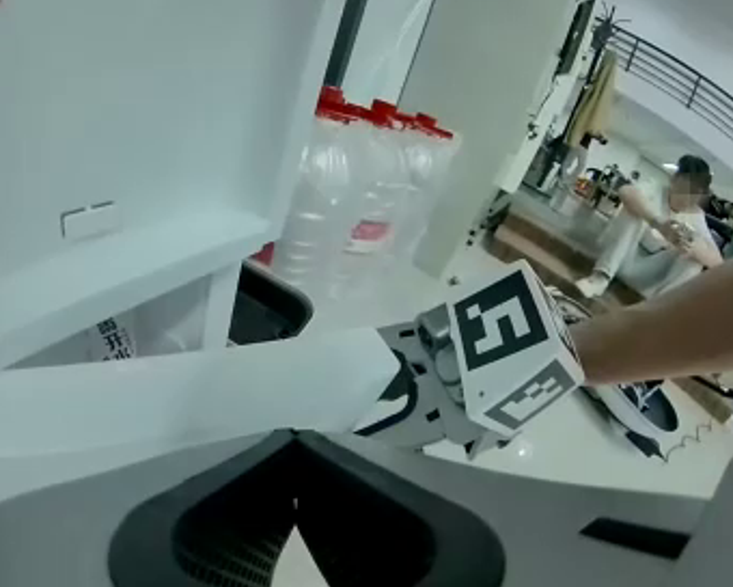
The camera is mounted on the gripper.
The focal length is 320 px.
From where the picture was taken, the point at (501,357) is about nineteen centimetres away.
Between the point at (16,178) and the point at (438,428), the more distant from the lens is the point at (438,428).
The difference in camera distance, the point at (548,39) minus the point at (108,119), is sixty-nine centimetres.
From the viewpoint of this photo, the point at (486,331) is twenty centimetres away.
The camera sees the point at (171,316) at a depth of thirty-two centimetres.
